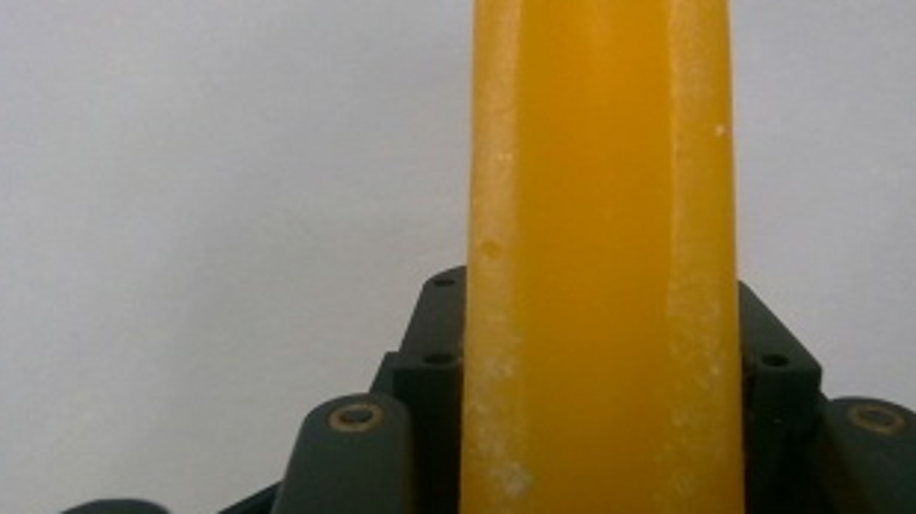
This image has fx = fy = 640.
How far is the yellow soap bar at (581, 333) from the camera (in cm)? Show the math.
Real span ≈ 3.2 cm
Edge pixels: (468, 333), (737, 333)
Span in the image = 737 − 468 = 269 px
Depth = focal length × real span / span in the image = 640 × 3.2 / 269 = 7.6 cm
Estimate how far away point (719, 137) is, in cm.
7.9
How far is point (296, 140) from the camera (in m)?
0.17
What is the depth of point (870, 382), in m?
0.16
